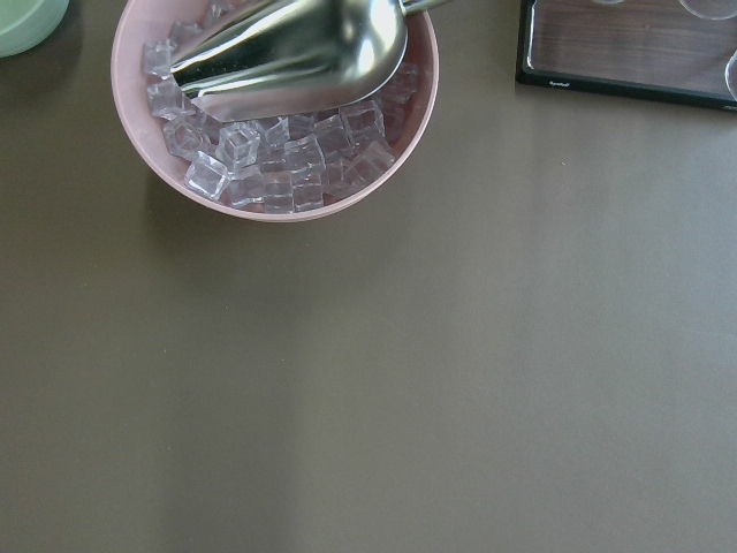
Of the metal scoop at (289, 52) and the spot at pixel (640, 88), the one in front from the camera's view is the metal scoop at (289, 52).
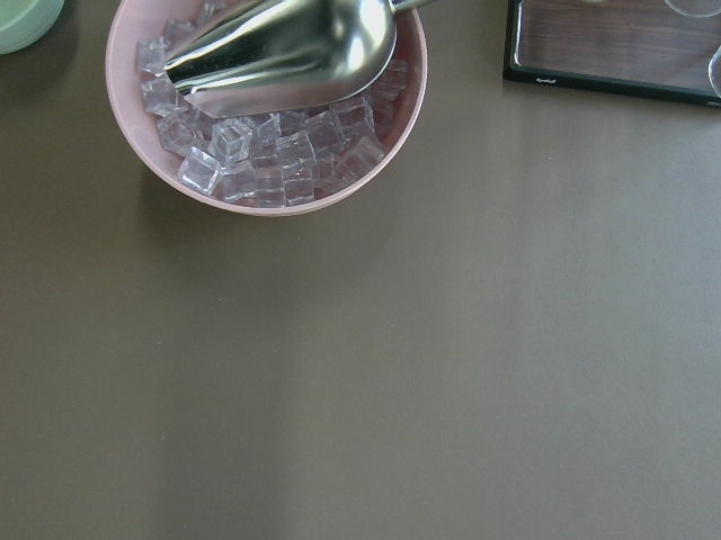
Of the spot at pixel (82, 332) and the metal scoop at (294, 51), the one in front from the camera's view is the metal scoop at (294, 51).
